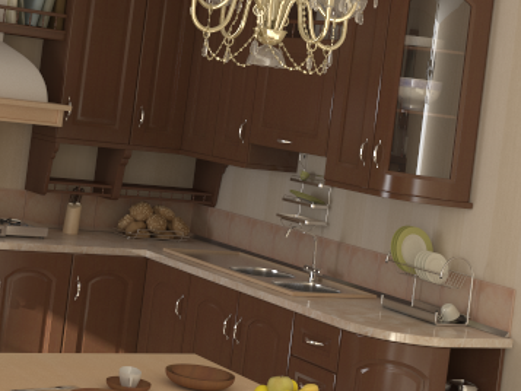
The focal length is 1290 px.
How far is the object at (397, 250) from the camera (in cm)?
533.4
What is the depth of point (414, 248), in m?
5.278
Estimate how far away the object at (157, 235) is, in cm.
670.4
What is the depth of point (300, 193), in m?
6.016
